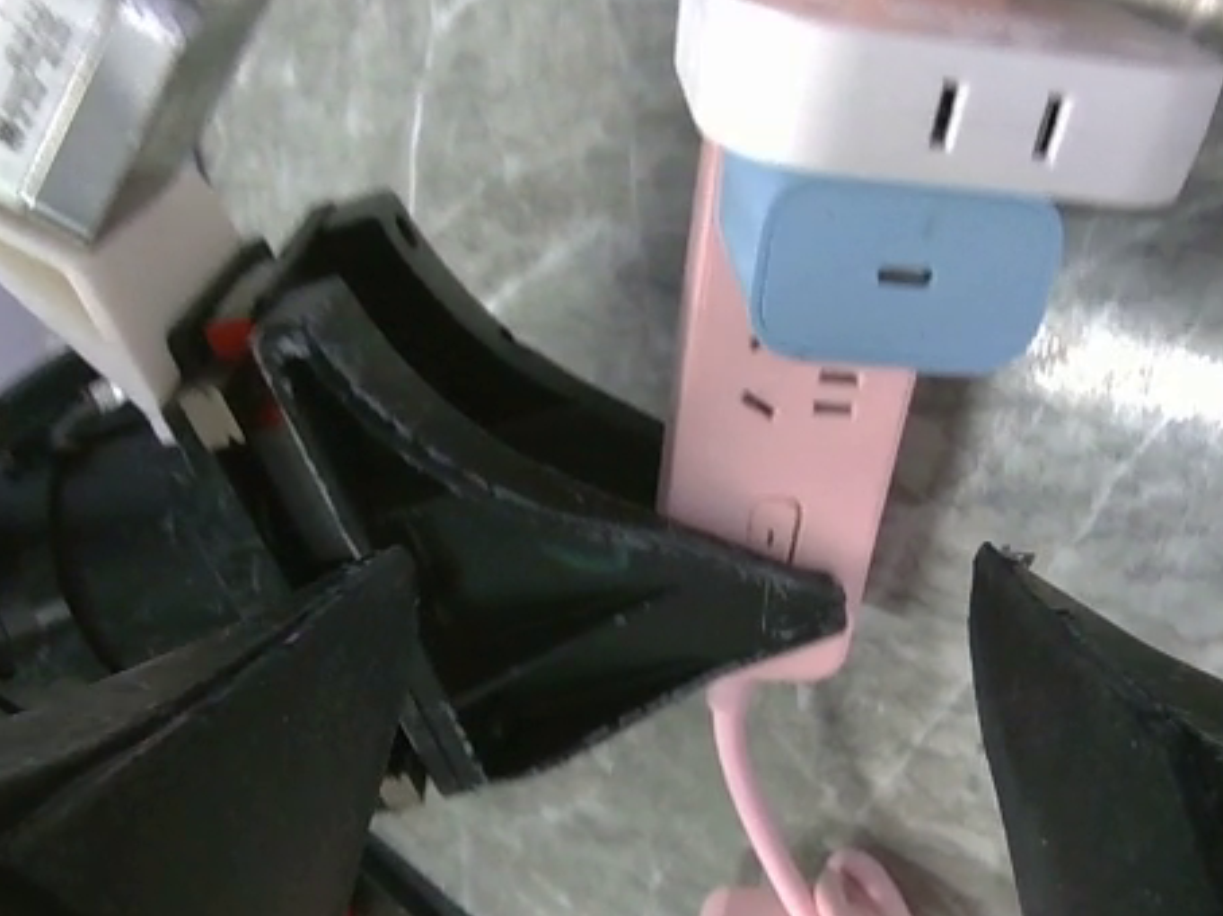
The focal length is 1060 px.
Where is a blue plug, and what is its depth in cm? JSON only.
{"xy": [868, 276], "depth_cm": 14.2}
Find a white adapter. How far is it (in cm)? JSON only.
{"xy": [825, 68], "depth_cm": 11.5}
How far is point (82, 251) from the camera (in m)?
0.149
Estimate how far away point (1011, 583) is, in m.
0.128
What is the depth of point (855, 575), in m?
0.219
